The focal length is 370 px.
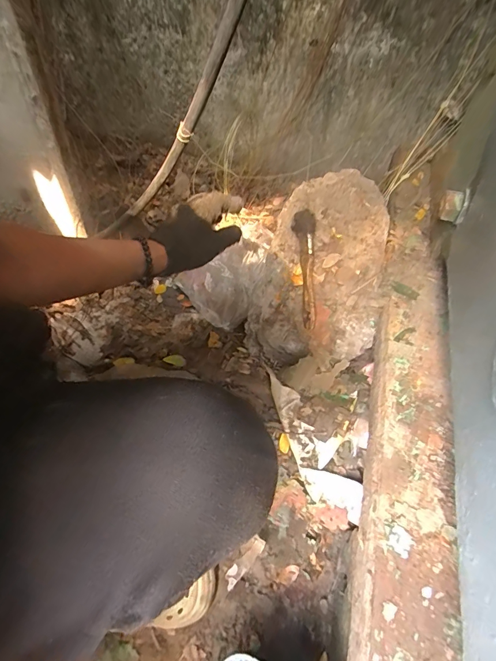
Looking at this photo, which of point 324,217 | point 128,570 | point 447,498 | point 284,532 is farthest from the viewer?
point 324,217

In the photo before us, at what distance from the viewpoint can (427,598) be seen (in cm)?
34.6

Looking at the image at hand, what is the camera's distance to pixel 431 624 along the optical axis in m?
0.334

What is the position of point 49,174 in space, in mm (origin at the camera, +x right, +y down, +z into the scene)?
(-320, -251, 603)

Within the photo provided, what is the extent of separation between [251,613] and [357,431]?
28.5 centimetres

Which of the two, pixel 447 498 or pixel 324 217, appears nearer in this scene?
pixel 447 498

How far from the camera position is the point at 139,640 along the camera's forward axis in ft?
1.597

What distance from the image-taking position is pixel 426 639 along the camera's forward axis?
1.073 feet

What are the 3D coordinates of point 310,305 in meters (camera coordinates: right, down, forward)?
(0.096, -0.038, 0.572)

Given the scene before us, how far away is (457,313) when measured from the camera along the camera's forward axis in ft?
1.652

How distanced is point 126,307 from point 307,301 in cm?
37.2

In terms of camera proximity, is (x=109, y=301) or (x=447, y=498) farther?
(x=109, y=301)

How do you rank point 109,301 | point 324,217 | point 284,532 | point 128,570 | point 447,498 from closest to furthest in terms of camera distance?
point 128,570 < point 447,498 < point 284,532 < point 324,217 < point 109,301

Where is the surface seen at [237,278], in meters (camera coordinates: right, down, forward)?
(-0.022, -0.107, 0.778)

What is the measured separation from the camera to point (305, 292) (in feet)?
1.905

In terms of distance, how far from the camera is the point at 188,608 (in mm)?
471

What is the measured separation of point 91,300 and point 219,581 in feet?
1.717

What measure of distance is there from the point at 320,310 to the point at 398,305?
0.362 ft

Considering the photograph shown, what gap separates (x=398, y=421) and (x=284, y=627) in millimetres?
304

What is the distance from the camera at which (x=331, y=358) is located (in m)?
0.554

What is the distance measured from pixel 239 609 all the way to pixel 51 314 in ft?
1.841

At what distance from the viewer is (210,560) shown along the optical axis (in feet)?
0.845

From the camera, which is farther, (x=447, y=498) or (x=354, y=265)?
(x=354, y=265)
